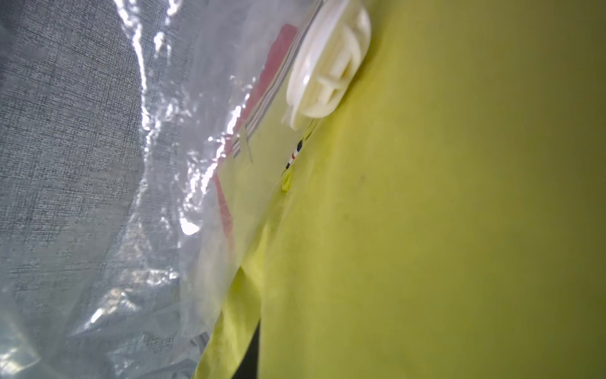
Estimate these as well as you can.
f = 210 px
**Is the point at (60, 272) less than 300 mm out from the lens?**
no

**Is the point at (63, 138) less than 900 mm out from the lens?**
yes

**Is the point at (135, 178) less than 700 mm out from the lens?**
yes

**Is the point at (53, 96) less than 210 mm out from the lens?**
no

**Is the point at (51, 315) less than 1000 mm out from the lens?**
yes

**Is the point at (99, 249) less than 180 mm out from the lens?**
no

